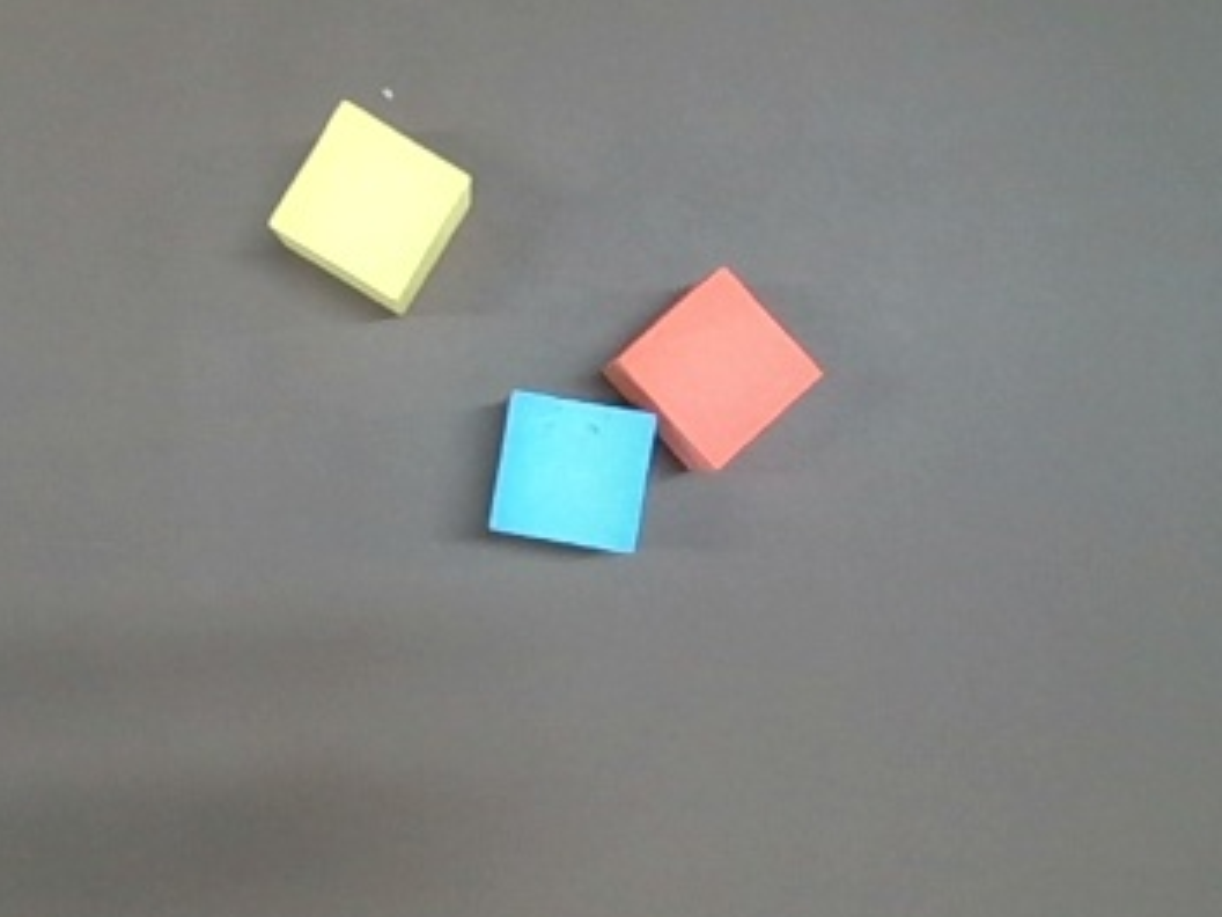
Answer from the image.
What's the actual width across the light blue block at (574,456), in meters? 0.059
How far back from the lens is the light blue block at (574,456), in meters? 0.555
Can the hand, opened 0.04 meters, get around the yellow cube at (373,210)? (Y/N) N
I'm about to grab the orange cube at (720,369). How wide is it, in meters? 0.062
